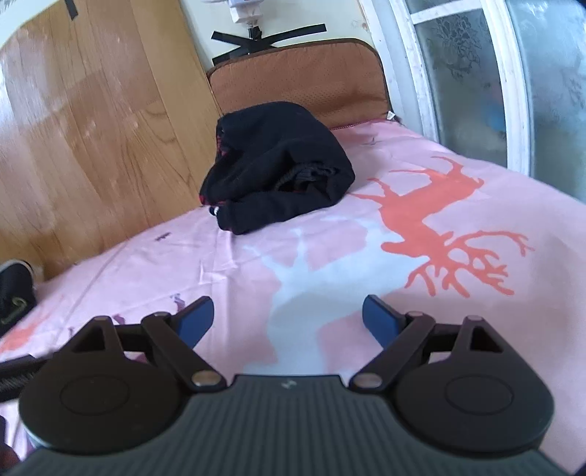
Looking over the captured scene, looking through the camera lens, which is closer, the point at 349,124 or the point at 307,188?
the point at 307,188

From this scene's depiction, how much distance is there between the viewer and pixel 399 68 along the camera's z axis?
443 millimetres

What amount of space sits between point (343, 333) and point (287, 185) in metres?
0.196

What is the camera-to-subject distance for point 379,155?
14.78 inches

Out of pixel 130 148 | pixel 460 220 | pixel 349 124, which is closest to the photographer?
pixel 460 220

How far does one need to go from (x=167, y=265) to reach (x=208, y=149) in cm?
24.4

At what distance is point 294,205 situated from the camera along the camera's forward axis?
284mm

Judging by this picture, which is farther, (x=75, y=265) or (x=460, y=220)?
(x=75, y=265)

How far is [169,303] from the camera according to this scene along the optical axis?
21.6cm

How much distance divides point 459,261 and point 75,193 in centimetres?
59.7

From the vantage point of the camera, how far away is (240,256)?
249 millimetres

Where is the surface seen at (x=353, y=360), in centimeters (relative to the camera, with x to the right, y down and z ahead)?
(3.4, 6.3, 12.3)

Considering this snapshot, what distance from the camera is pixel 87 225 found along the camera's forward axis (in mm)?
445

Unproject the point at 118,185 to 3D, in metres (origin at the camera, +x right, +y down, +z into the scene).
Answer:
(-0.313, -0.091, 0.436)

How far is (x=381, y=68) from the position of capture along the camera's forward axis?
46.4 centimetres

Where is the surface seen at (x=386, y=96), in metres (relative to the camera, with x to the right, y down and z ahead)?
(0.209, -0.288, 0.492)

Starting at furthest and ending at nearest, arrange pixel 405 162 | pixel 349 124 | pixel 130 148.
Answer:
pixel 349 124 > pixel 130 148 > pixel 405 162

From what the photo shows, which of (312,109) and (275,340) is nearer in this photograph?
(275,340)

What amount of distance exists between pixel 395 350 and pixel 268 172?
250 mm

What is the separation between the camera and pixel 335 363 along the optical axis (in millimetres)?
126

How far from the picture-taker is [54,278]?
43.1cm

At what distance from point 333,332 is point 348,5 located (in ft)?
1.944

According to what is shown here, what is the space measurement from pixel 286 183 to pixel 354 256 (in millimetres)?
136
